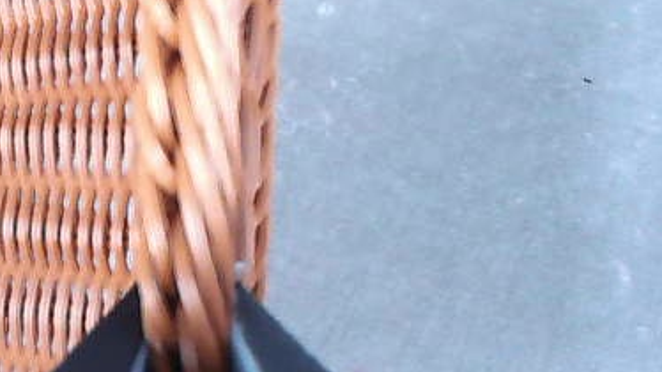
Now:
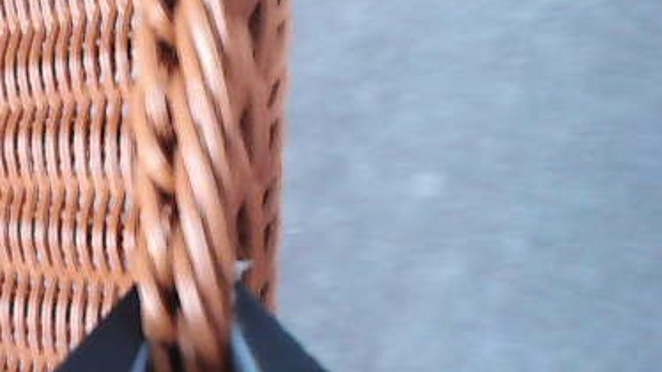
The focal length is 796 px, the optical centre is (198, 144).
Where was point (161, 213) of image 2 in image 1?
moved
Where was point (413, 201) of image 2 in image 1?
hidden
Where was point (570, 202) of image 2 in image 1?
[308, 238]
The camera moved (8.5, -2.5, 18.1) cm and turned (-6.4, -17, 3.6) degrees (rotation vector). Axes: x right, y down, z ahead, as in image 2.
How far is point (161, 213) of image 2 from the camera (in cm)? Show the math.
Same point in image 1: it moved, so can't triangulate
Depth ≈ 11.2 cm
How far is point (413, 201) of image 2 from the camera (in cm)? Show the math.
Same point in image 1: hidden, so can't triangulate
Depth ≈ 31.6 cm
